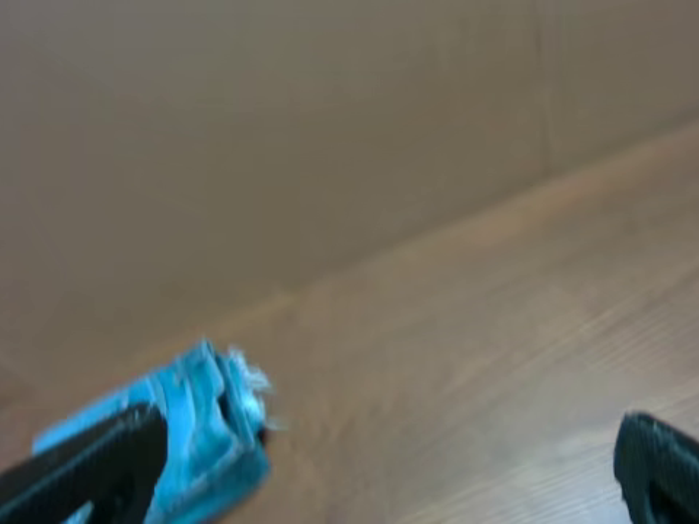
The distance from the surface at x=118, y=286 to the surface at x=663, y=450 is 0.675 meters.
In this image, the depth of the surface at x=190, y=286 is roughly 0.673 meters.
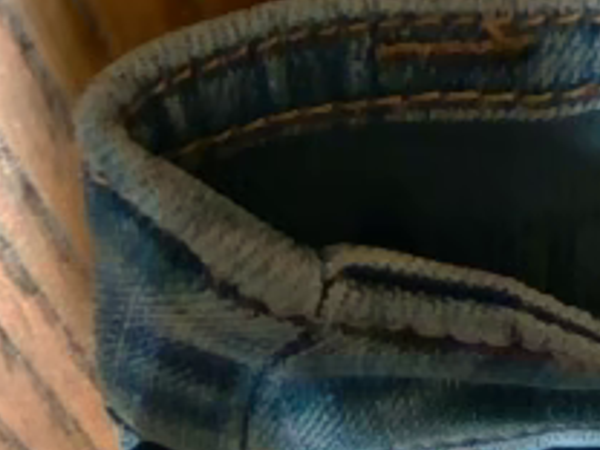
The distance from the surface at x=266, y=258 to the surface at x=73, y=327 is 0.025 meters.
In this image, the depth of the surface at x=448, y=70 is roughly 0.075 meters.
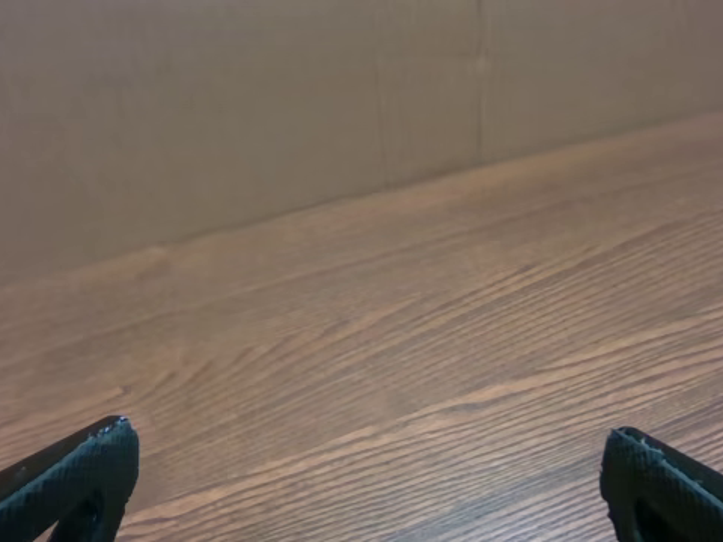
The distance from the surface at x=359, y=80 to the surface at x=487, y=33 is 0.177 meters.
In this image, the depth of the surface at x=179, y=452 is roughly 0.320 meters.
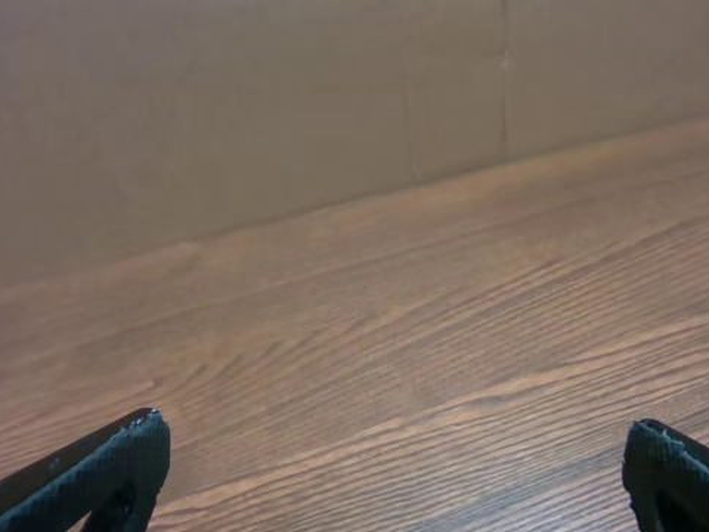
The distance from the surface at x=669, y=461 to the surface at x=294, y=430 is 0.275 meters.
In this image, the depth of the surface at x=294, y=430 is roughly 0.324 meters.
